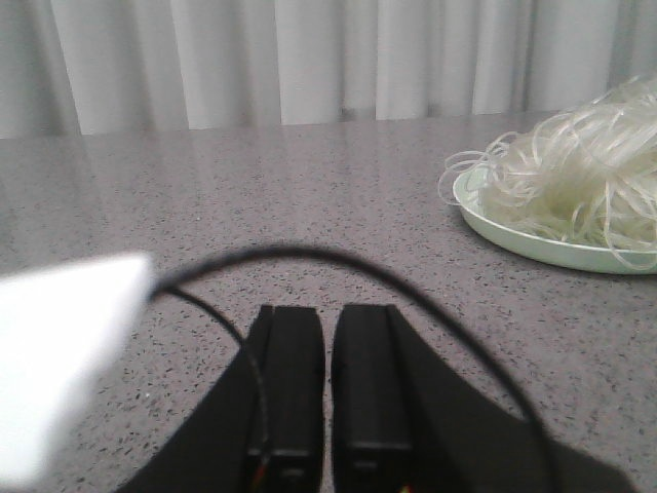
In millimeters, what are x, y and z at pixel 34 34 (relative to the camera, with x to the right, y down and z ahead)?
(-394, -253, 677)

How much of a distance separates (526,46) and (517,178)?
1.508ft

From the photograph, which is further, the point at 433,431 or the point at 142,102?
the point at 142,102

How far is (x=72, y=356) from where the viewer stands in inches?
9.90

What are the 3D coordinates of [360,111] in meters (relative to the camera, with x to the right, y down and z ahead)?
(0.046, -0.163, 0.731)

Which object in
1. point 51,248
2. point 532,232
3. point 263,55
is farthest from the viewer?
point 263,55

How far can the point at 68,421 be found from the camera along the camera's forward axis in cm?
21.3

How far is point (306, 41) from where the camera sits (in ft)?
2.147

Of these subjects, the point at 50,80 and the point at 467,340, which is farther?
the point at 50,80

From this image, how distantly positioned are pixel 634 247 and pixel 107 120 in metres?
0.667

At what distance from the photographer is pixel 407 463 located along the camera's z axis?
78 millimetres

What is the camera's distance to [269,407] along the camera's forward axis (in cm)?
8.0

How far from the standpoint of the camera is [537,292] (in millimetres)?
279

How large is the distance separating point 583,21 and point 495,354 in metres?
0.570

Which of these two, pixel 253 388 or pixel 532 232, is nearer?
pixel 253 388

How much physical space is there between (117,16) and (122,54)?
0.048m

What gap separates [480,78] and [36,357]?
60.2cm

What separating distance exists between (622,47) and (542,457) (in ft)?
2.478

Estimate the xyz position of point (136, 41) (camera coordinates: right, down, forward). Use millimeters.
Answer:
(-271, -255, 710)

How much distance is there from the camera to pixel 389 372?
94 mm

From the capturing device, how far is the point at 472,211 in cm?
33.6

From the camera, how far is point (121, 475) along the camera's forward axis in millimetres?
186

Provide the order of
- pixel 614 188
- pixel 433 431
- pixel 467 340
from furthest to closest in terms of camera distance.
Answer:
pixel 614 188 > pixel 467 340 > pixel 433 431
